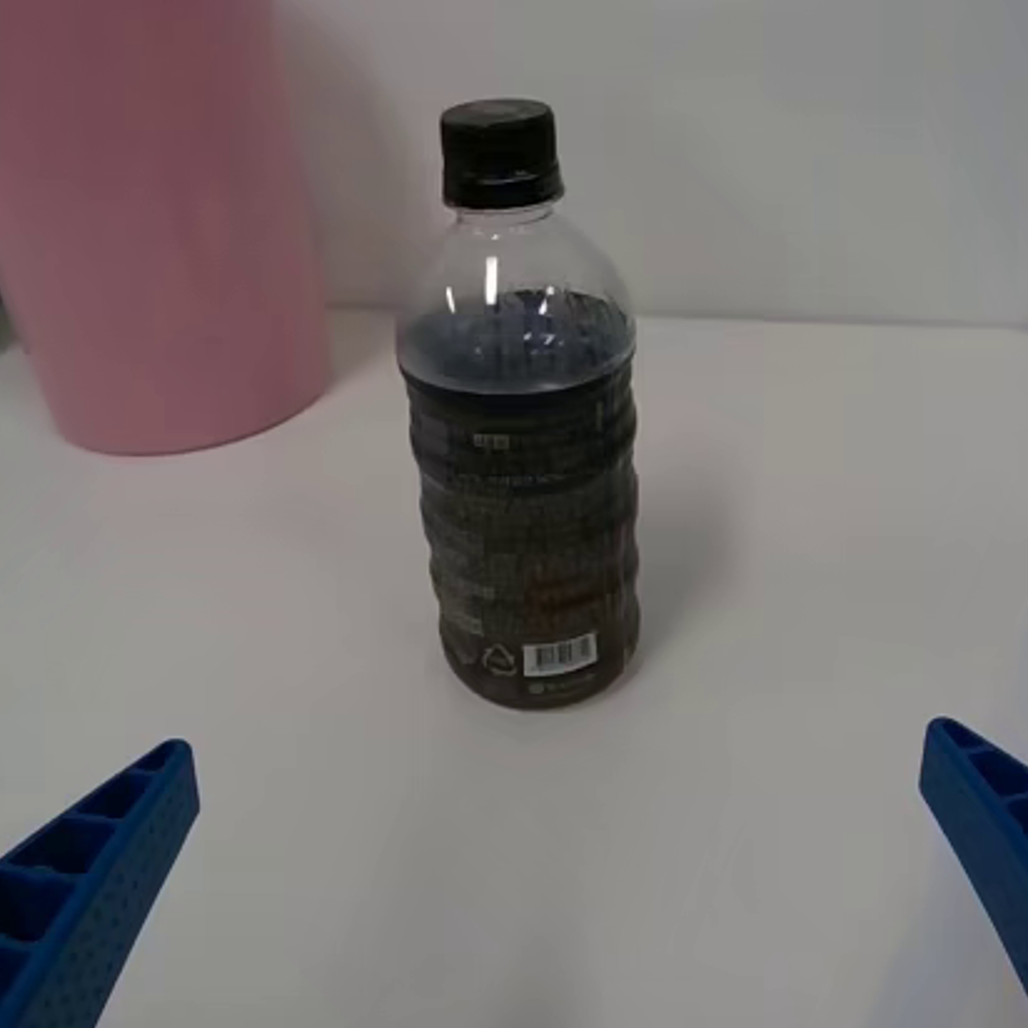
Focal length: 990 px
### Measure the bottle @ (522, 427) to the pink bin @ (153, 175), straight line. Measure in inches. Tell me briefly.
9.8 inches or so.

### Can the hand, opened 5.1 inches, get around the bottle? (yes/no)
Yes

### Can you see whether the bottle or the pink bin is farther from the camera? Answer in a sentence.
I think the pink bin.

